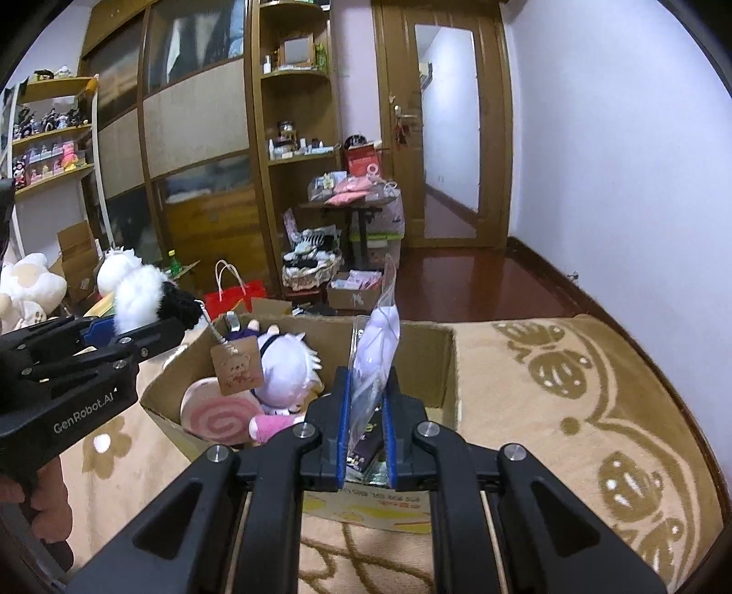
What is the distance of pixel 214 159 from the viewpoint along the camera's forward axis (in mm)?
1089

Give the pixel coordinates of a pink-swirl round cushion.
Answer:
(220, 414)

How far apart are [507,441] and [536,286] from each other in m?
1.554

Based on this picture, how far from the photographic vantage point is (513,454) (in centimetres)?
6.3

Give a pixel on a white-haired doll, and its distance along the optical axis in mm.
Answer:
(286, 366), 237 mm

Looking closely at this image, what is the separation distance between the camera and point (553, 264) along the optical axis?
1.434 m

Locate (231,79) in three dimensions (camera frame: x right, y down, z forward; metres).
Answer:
(-0.617, -1.037, 0.886)

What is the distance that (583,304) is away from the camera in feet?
3.743

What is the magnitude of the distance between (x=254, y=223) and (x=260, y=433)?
131.6 cm

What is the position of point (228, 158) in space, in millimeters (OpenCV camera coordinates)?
(-647, -691, 1102)

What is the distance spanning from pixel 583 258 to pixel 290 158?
152.6 centimetres

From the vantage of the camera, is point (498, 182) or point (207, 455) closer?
point (207, 455)

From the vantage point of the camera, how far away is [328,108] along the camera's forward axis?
3.926ft

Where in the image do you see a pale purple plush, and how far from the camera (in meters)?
[378,347], 0.110 meters

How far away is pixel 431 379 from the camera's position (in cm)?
26.0

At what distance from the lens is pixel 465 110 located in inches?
58.56

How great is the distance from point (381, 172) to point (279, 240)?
2.731 feet

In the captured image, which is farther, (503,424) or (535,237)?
(535,237)

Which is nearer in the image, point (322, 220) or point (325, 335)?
point (325, 335)

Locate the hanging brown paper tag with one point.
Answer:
(238, 368)

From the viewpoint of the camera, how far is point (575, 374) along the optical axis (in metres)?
0.290
